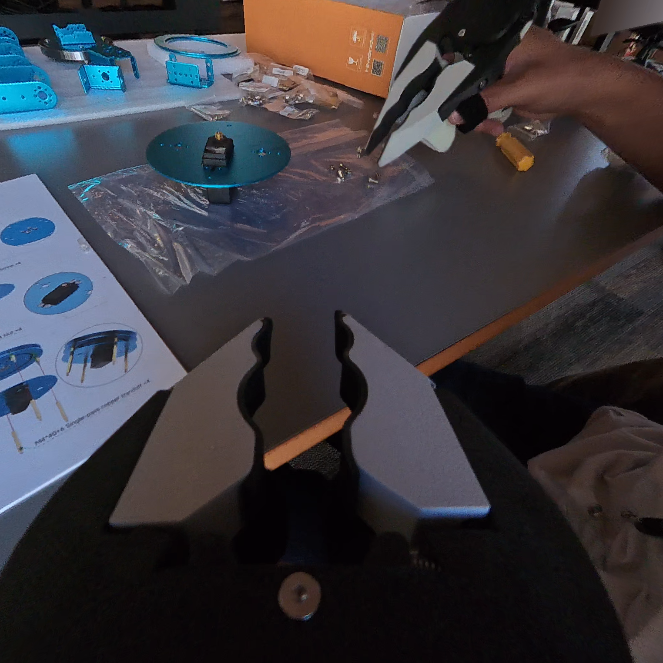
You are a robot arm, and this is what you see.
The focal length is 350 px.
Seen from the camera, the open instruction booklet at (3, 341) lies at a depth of 19.0 cm.
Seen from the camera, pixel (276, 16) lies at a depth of 54.7 cm.
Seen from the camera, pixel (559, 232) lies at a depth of 34.0 cm.
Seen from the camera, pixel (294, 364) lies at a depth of 20.7 cm.
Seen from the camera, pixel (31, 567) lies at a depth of 5.1 cm.
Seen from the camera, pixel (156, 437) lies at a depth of 7.5 cm.
